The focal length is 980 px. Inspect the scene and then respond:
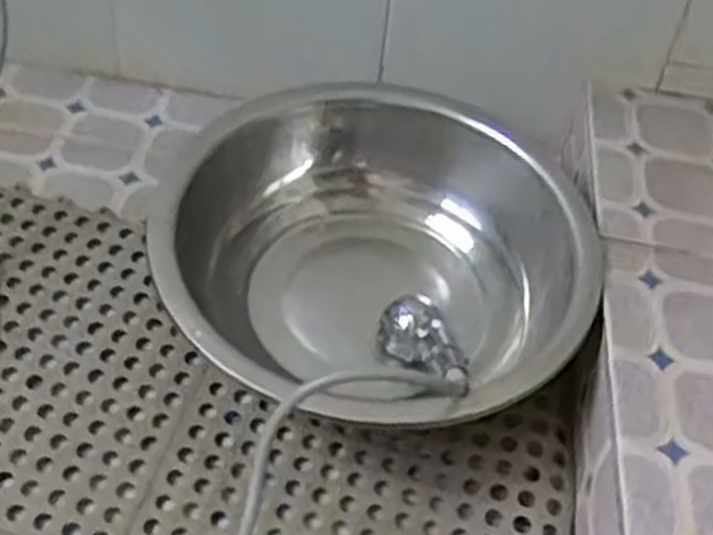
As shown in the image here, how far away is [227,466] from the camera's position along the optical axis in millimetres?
713

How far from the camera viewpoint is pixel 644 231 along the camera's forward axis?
0.775 metres

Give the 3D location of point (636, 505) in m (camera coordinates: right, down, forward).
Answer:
(0.169, 0.143, 0.595)

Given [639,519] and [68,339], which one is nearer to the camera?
[639,519]

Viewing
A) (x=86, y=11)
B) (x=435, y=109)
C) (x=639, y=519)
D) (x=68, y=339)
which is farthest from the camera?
(x=86, y=11)

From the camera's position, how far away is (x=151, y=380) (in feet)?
2.485

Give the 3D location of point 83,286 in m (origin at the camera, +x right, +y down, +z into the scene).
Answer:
(-0.226, 0.016, 0.818)

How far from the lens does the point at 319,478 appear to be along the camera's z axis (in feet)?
2.330

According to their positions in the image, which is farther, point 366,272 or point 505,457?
point 366,272

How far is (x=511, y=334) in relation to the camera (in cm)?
76.0

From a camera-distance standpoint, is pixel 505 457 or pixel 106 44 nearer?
pixel 505 457

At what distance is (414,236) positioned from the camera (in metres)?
0.862

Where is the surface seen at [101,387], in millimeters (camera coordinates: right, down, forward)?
(-193, 91, 751)

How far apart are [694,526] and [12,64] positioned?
0.778 metres

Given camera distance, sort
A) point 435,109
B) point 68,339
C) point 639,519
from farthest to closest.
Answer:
point 435,109
point 68,339
point 639,519

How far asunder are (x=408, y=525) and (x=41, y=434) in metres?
0.273

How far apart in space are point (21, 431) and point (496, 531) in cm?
34.7

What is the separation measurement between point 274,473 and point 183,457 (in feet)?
0.220

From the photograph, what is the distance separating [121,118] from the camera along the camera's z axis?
98.7 cm

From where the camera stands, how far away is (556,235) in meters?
0.793

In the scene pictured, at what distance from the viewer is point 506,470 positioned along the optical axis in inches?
28.19

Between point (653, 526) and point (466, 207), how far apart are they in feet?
1.142

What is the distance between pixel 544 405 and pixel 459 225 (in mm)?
189
